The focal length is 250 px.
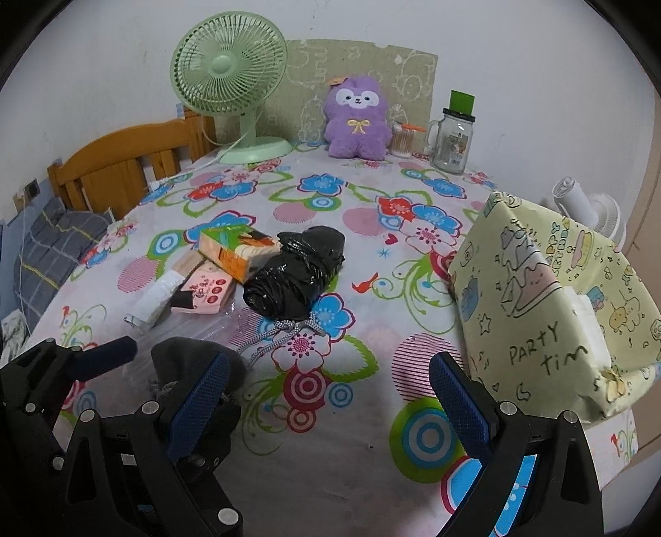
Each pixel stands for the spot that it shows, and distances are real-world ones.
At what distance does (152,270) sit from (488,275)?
301mm

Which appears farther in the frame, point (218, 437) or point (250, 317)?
point (250, 317)

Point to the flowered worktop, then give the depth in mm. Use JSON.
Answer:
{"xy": [372, 446], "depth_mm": 123}

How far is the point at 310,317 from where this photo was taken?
0.191 meters

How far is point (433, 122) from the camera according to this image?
1.673 ft

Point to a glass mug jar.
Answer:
(451, 141)

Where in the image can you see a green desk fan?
(229, 68)

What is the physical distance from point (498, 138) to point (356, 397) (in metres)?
0.735

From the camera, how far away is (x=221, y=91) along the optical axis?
1.047ft

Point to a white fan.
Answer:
(587, 209)

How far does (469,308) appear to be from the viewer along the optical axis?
0.166 meters

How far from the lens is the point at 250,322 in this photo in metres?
0.186

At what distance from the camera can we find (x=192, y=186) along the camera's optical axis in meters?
0.374

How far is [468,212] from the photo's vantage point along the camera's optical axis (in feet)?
1.094

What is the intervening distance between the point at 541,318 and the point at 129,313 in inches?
10.64

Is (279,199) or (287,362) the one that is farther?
(279,199)

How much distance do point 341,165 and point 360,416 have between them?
42.9 cm

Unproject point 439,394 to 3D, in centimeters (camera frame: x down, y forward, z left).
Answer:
(4.9, 9.7, -4.9)

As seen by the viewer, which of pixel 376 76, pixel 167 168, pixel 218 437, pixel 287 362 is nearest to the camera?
pixel 218 437

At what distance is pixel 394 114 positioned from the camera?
20.25 inches

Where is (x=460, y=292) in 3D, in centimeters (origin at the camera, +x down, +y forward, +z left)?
(0.8, 18.9, -10.8)
